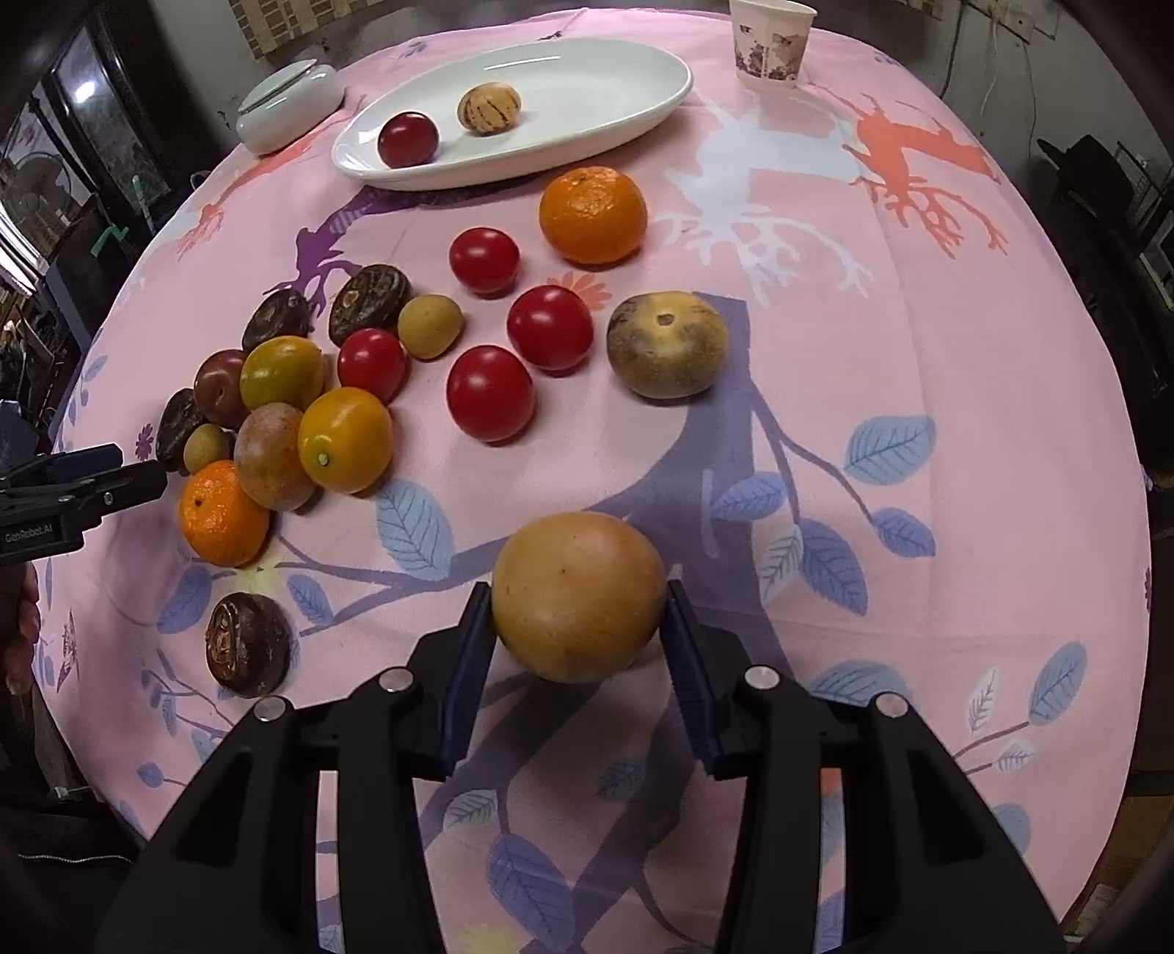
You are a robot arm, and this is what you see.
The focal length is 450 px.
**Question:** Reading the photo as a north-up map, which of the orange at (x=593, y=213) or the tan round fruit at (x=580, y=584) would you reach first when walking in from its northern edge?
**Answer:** the orange

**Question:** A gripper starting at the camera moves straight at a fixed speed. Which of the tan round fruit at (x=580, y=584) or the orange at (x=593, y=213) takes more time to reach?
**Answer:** the orange

